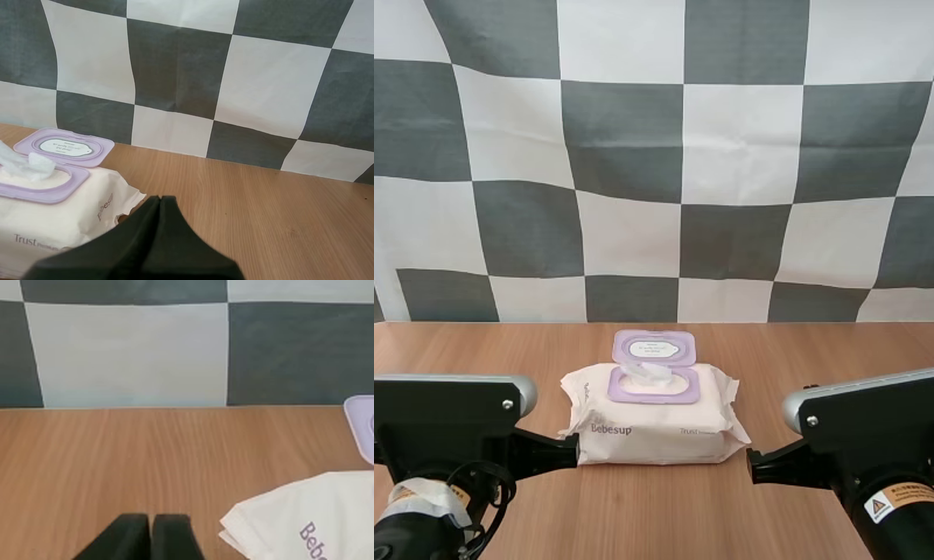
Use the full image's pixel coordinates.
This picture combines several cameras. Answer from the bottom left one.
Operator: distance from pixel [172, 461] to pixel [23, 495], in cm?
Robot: around 10.2 cm
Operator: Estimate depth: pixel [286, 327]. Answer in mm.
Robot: around 433 mm
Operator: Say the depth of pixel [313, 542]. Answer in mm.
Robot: around 252 mm
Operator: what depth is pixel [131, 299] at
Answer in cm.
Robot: around 41.9 cm
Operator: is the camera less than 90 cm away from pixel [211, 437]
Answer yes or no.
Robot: yes
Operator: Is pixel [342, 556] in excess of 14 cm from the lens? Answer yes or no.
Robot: yes
